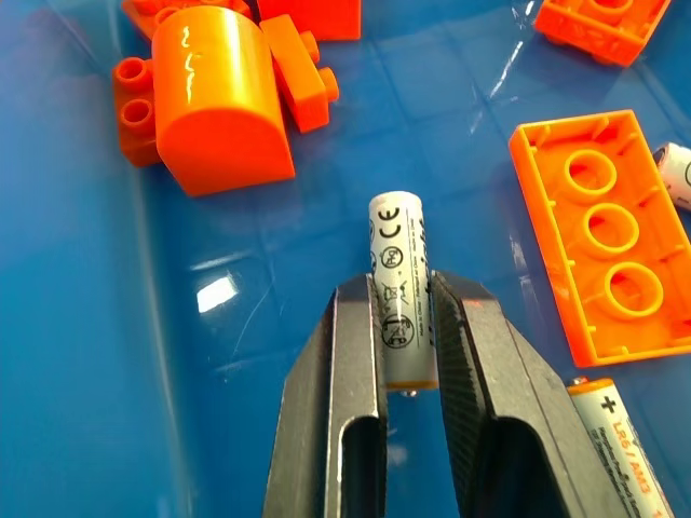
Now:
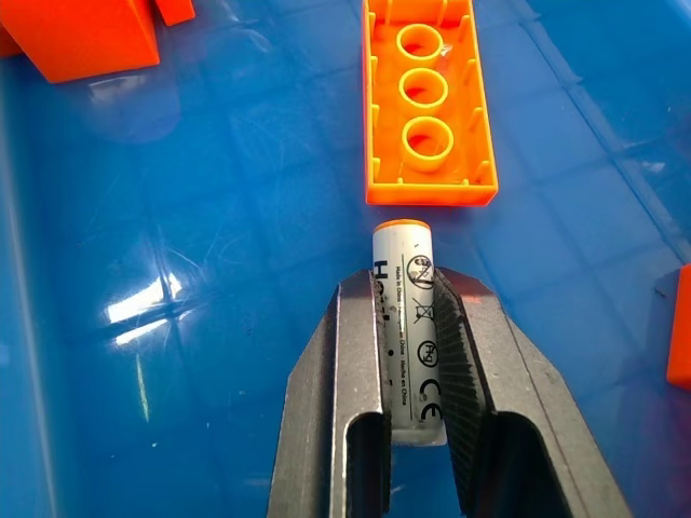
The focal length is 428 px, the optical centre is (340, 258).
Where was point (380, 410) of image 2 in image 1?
on the gripper
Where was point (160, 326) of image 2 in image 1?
hidden
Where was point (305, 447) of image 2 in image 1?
on the gripper
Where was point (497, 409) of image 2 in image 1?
on the gripper
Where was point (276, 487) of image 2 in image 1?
on the gripper
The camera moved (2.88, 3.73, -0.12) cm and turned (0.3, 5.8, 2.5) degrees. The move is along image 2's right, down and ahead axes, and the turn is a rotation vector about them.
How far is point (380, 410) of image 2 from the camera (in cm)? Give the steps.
Match in image 1: it moves with the camera, so can't triangulate
Depth by eye ~ 6.0 cm
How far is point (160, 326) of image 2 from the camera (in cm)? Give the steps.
Match in image 1: hidden, so can't triangulate
Depth by eye ~ 10.6 cm
